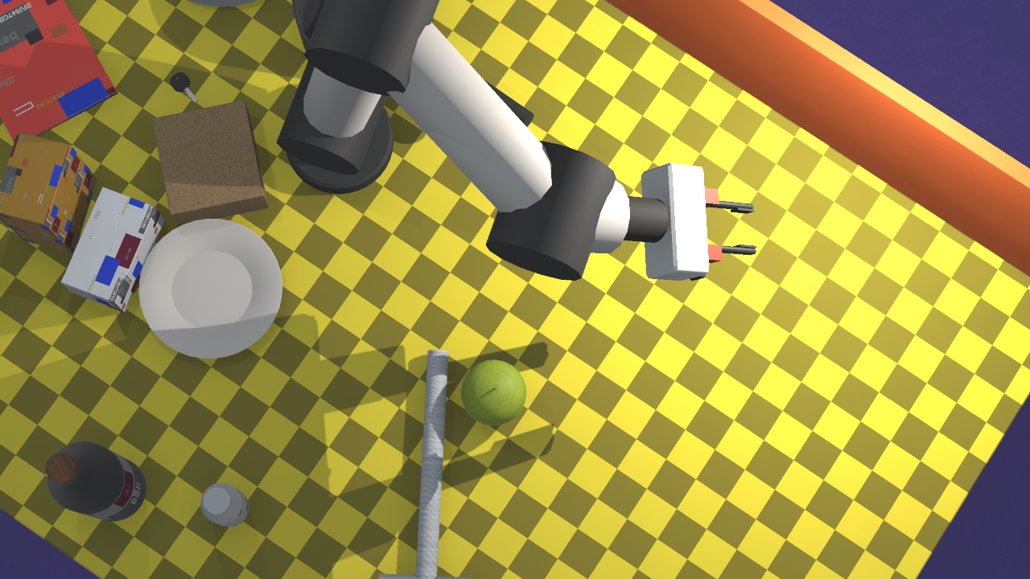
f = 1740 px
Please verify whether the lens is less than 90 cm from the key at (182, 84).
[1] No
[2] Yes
[1]
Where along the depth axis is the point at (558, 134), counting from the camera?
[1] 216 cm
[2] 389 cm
[1]
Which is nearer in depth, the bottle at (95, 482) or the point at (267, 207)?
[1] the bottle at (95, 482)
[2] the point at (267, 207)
[1]
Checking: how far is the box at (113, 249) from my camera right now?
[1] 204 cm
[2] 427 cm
[1]
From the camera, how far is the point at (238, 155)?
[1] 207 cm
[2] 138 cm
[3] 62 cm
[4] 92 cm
[1]
